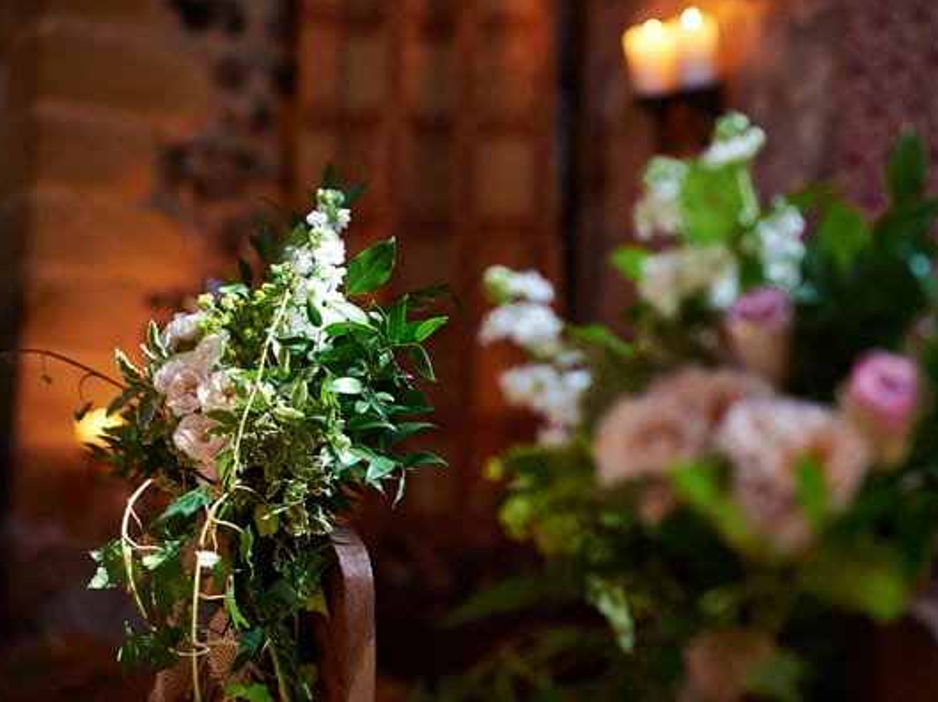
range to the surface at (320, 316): 114.2 centimetres
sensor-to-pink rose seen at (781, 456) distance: 90.2 centimetres
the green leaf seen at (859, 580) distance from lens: 89.1 centimetres
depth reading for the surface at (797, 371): 95.6 centimetres
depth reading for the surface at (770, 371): 95.0 centimetres
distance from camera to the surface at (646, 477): 93.8 centimetres
